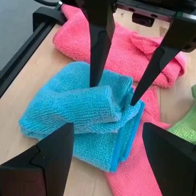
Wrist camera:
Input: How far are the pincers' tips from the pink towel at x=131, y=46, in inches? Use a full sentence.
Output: The pink towel at x=131, y=46 is located 8.6 inches from the end effector's fingertips.
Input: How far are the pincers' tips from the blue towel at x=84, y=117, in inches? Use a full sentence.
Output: The blue towel at x=84, y=117 is located 1.5 inches from the end effector's fingertips.
